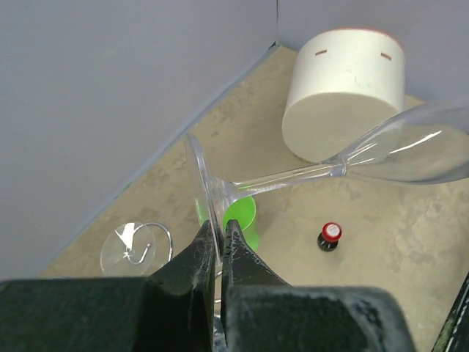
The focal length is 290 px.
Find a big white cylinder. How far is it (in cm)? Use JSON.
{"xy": [347, 83], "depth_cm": 47.6}
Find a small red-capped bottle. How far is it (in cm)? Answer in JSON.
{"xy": [327, 238], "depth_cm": 53.3}
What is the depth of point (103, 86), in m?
0.569
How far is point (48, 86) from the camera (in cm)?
49.1
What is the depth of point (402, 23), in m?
0.680
